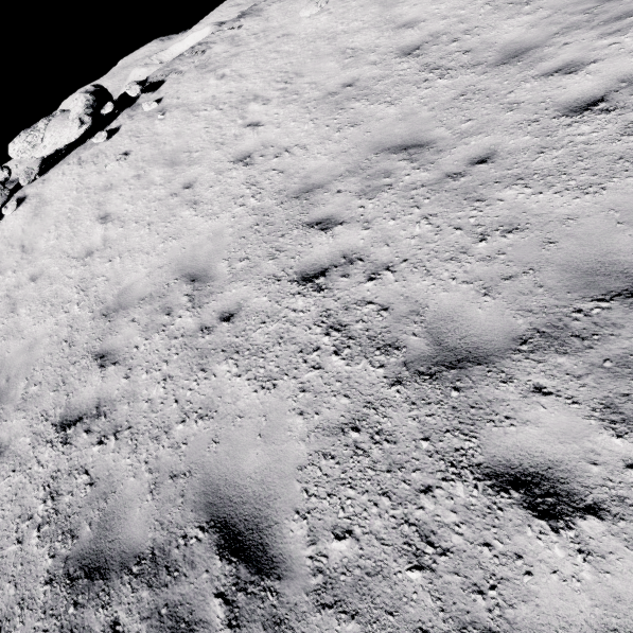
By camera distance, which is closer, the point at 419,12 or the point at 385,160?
the point at 385,160

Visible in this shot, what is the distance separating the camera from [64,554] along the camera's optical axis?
3.61m

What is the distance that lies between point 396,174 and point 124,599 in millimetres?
6022

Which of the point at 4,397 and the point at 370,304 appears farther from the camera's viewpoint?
the point at 4,397

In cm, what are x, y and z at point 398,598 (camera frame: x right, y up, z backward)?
(55, -191, -230)

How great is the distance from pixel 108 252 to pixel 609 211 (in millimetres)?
8334

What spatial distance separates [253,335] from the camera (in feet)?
14.6

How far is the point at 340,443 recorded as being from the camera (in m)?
3.13

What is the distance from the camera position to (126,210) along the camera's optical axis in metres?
7.85

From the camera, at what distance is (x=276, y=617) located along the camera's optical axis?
2507mm

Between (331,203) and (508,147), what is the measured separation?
2533mm

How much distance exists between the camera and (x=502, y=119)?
16.4ft

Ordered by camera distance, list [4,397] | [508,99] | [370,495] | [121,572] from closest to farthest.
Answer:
[370,495], [121,572], [508,99], [4,397]

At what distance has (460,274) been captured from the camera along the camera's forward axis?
3744mm

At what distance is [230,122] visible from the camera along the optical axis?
817 cm

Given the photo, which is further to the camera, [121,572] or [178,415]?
[178,415]

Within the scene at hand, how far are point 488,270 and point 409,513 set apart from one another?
98.1 inches

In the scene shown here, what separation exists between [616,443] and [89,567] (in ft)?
15.6

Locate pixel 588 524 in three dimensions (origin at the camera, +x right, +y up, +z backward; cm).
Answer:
(170, -130, -215)

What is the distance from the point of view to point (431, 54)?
6.80 metres

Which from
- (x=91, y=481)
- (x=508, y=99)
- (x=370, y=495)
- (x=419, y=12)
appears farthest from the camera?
(x=419, y=12)

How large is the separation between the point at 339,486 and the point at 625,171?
436 cm

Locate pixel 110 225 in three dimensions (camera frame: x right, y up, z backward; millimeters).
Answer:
(-4744, 2100, -7742)
